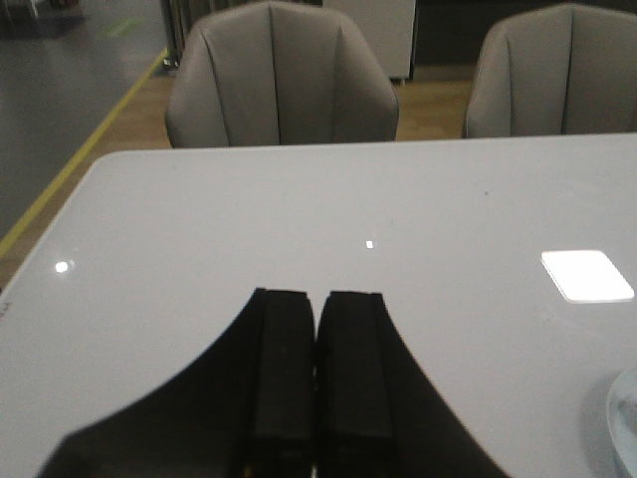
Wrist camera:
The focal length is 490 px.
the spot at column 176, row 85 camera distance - 1000 mm
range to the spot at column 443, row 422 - 74 mm
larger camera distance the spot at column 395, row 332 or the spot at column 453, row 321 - The spot at column 453, row 321
